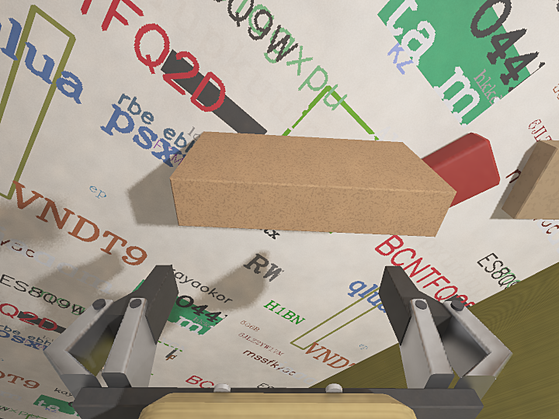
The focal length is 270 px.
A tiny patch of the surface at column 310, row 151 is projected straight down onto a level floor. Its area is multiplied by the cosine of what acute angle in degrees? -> 90°
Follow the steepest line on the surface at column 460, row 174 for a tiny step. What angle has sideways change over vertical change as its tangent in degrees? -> 90°
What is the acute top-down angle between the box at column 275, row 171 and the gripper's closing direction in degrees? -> 3°
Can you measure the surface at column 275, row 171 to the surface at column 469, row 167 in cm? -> 14.3 cm
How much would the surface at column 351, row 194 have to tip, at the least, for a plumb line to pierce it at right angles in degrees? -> 0°
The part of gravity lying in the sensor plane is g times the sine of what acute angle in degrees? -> 33°
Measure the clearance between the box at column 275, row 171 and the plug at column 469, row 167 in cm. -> 0.5 cm
